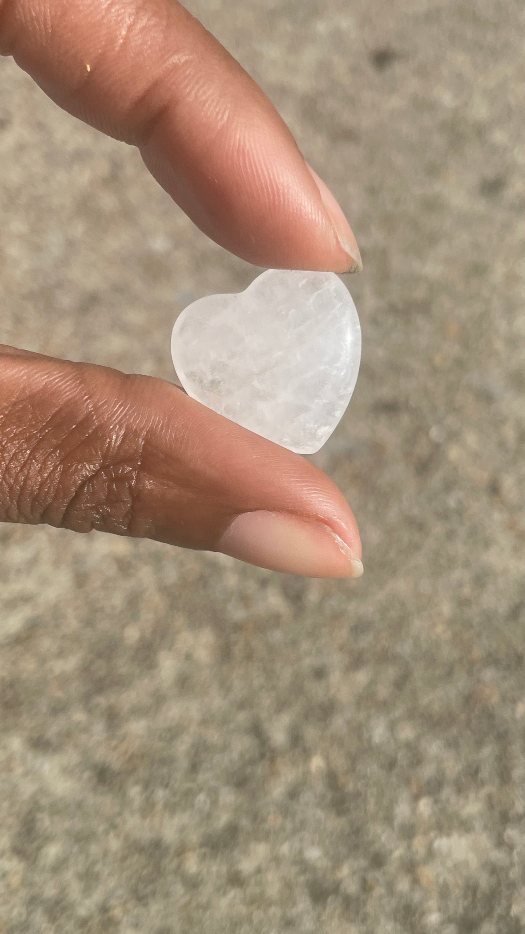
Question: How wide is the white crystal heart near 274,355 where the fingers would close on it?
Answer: Approx. 20 mm

